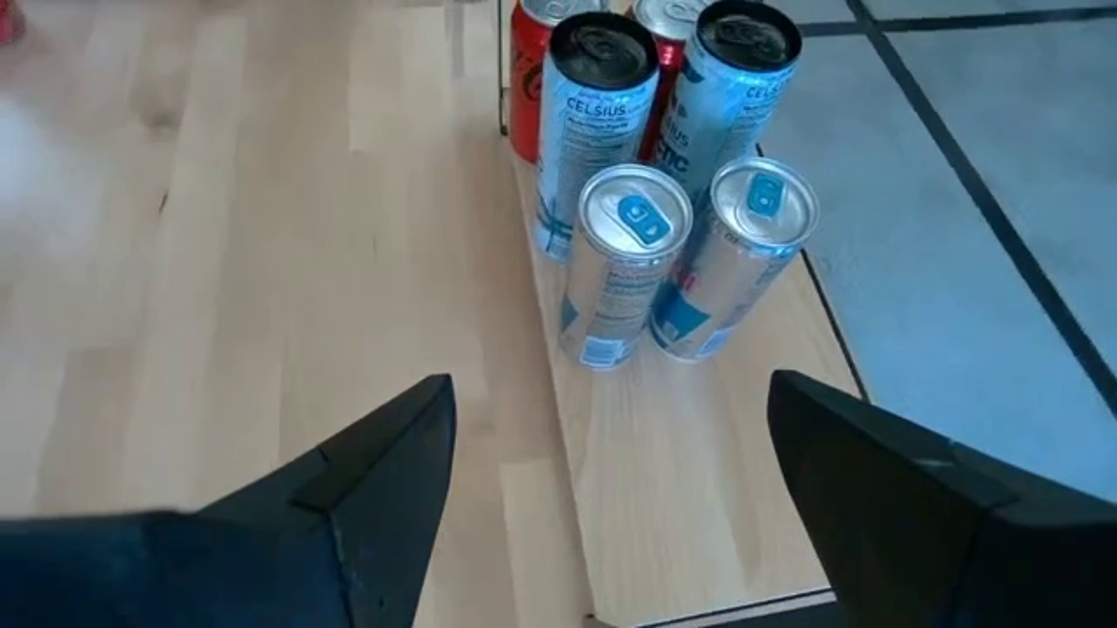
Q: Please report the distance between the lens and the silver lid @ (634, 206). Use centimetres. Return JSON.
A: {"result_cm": 26}
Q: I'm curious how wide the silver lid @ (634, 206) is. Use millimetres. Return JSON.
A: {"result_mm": 50}
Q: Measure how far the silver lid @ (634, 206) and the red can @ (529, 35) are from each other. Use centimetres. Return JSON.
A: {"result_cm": 16}
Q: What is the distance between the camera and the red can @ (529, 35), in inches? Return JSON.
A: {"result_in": 13}
